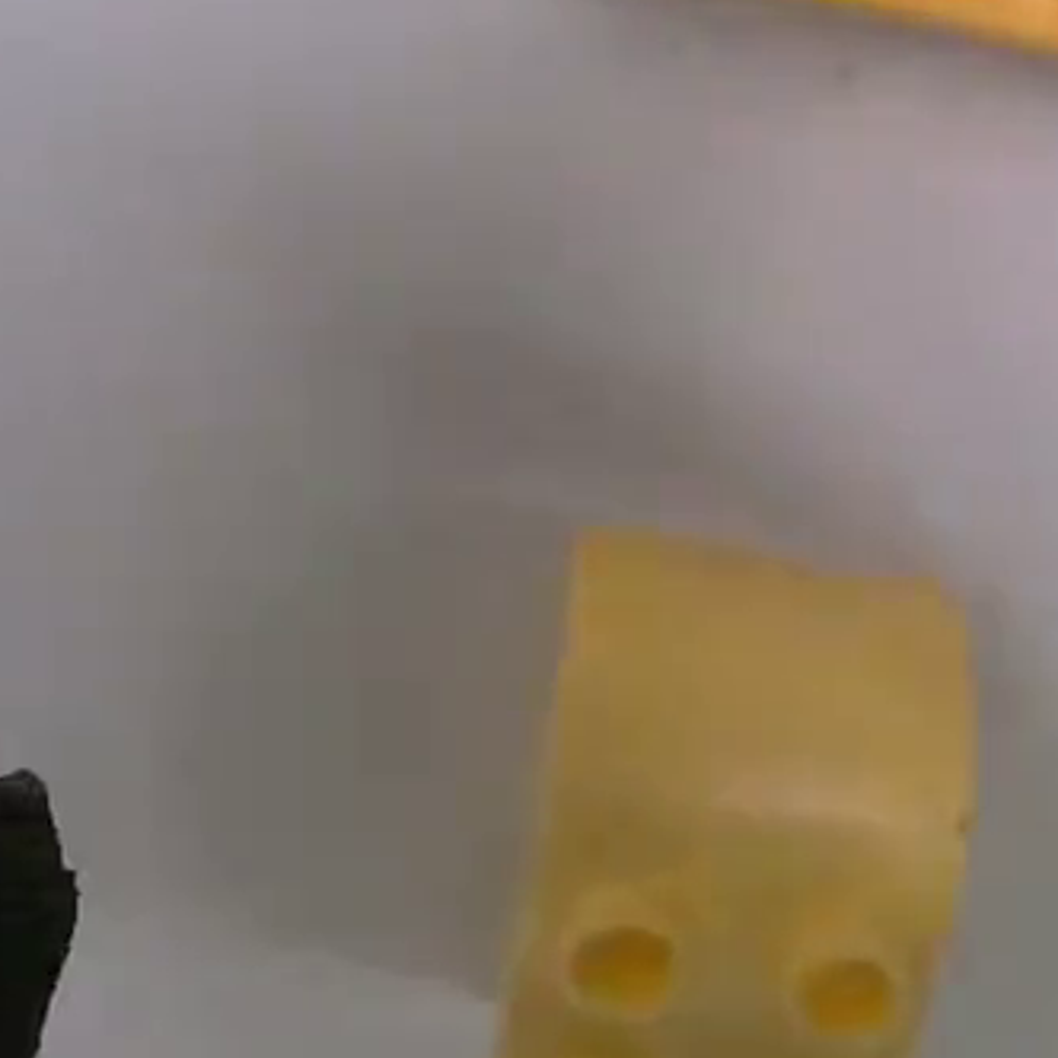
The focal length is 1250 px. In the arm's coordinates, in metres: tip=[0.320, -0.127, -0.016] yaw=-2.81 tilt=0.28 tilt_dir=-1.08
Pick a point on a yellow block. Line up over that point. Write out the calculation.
Yellow block: at (756, 788)
Spot straight below the gripper: (642, 836)
Error right in the image ≈ 0.008 m
Error up in the image ≈ 0.009 m
Image right, in the arm's axes = (cos(yaw), sin(yaw)) = (cos(-2.81), sin(-2.81)) = (-0.946, -0.326)
Image up, in the arm's axes = (-sin(yaw), cos(yaw)) = (0.326, -0.946)
Move = error right · image right + error up · image up = 0.008 · (-0.946, -0.326) + 0.009 · (0.326, -0.946) = (-0.005, -0.011) m
New position = tip + move = (0.320, -0.127) + (-0.005, -0.011) = (0.315, -0.138) m
Length of the move = √((-0.005)² + (-0.011)²) = 0.012 m
Lined up to begin with (within 0.02 m)? 0.012 < 0.02, so yes
